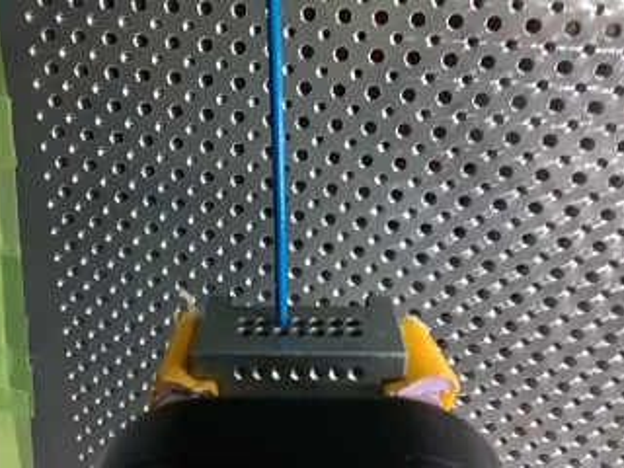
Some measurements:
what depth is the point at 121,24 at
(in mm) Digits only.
351
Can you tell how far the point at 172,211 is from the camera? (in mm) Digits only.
389
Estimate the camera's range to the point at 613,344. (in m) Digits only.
0.377
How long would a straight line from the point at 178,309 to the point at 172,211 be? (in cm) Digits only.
7.4
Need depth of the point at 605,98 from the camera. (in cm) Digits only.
32.8
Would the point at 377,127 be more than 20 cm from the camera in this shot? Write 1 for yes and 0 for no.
1
